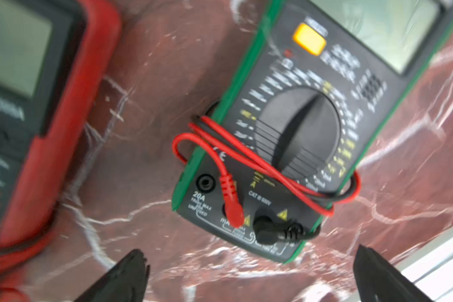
<question>Is it wrong to say the red-framed multimeter seen at (30, 34) isn't to the right of the black green-edged multimeter seen at (367, 7)?</question>
<answer>no</answer>
<question>If the red-framed multimeter seen at (30, 34) and the black green-edged multimeter seen at (367, 7) exchange spots in this image, where does the red-framed multimeter seen at (30, 34) sit relative to the black green-edged multimeter seen at (367, 7), right or left?</question>
<answer>right</answer>
